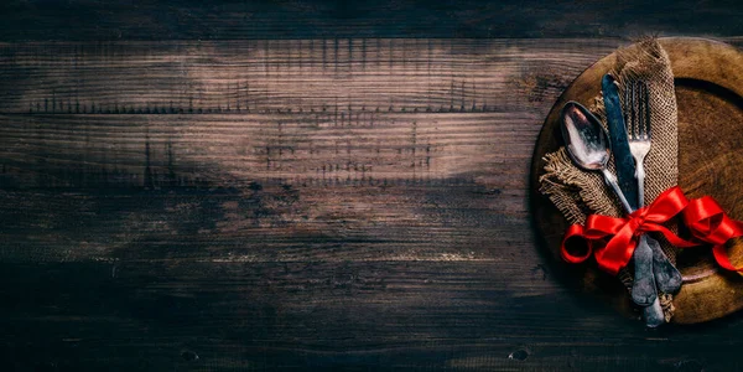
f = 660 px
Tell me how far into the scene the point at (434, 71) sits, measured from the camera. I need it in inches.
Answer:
about 25 in
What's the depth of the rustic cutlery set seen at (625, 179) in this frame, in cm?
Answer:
about 60 cm
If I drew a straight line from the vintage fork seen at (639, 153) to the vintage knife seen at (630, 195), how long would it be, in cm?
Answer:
about 4 cm
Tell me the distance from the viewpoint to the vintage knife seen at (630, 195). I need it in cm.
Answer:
about 60 cm
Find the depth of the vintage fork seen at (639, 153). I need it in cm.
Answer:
about 60 cm
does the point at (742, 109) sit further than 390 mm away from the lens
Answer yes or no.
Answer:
yes
